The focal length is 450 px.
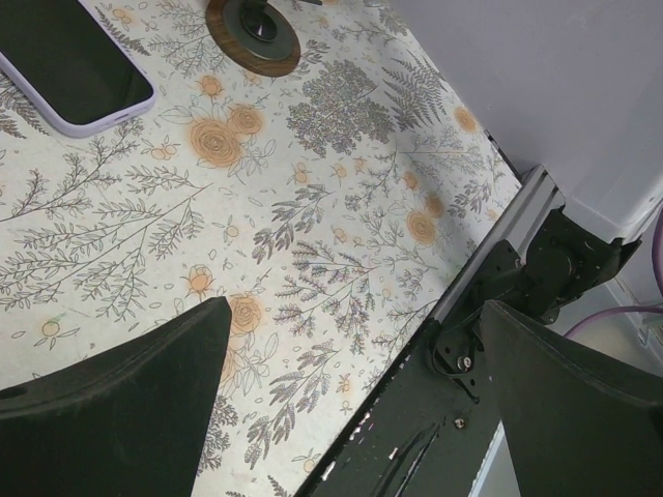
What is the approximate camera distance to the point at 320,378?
33.9 cm

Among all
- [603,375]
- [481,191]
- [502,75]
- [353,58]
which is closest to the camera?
[603,375]

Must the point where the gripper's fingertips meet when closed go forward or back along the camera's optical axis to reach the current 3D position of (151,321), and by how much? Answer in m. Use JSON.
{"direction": "forward", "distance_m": 0.143}

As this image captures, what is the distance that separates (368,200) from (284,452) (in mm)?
239

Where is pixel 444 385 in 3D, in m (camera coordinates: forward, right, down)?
(0.398, 0.104, 0.125)

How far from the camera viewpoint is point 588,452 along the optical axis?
78mm

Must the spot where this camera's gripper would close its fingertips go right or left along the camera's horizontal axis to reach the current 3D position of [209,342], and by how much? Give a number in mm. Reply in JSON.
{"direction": "left", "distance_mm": 44}

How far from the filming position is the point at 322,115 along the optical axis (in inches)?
17.59

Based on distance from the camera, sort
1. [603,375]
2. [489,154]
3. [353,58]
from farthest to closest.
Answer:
[489,154] > [353,58] > [603,375]

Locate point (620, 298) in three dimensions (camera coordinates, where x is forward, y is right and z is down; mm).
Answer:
(650, 445, 77)

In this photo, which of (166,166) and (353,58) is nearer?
(166,166)

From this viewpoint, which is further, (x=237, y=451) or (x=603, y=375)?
(x=237, y=451)

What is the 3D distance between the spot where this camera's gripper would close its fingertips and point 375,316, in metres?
0.246

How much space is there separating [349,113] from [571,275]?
0.885ft

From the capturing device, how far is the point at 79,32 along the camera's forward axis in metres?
0.326

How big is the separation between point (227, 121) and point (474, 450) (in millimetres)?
359

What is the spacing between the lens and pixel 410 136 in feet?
1.685

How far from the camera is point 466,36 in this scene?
63.1 centimetres

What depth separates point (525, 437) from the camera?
4.25 inches

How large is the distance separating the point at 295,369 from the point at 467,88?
20.51 inches

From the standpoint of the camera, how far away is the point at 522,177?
66.3cm

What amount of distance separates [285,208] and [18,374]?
0.690 ft

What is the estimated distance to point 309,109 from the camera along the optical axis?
43.9cm

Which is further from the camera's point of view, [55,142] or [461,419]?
[461,419]

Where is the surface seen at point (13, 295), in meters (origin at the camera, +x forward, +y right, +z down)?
(0.259, -0.176, 0.026)

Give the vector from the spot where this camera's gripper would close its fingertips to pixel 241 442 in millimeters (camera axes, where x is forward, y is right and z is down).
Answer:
(144, -67, 106)

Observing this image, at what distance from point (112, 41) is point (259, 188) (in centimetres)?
14.8
